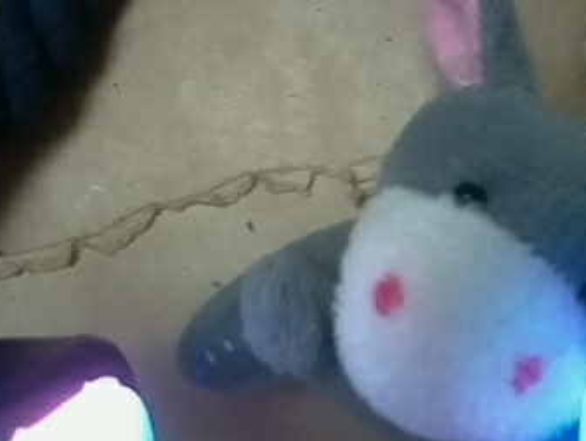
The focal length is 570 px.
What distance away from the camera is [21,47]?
9.4 centimetres

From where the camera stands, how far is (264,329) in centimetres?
8.2

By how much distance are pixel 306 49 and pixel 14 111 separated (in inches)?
1.98

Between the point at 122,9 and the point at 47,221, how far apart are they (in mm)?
41

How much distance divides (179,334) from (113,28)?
5.7cm

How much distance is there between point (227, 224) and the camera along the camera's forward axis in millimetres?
103

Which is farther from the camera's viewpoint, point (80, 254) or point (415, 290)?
point (80, 254)

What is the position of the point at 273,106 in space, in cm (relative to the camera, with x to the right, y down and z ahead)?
(-0.4, -2.0, 10.1)

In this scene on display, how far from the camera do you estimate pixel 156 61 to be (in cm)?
10.4

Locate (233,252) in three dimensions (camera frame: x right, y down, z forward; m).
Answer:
(-0.011, 0.006, 0.102)

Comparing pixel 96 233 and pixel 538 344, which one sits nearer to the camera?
pixel 538 344

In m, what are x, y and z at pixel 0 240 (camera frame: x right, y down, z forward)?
(-0.054, 0.004, 0.108)

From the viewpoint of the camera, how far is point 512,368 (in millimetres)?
67

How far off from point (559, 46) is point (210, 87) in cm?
6.0

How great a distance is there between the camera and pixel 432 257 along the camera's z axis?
0.066 metres

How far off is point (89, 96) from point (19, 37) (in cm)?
1.6

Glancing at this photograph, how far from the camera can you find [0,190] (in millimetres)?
108

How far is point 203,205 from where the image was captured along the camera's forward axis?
0.339 ft

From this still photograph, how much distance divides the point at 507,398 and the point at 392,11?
0.214ft

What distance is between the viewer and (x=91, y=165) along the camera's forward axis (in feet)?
0.348

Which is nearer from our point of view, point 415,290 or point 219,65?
point 415,290
